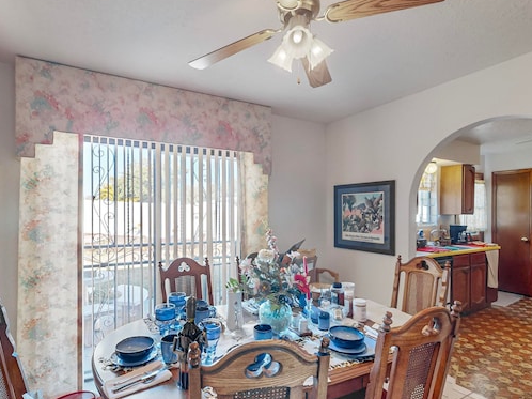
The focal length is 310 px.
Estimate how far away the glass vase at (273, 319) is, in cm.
165.1
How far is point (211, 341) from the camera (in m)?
1.49
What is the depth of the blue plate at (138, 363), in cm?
140.6
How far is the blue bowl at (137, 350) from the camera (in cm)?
149.6
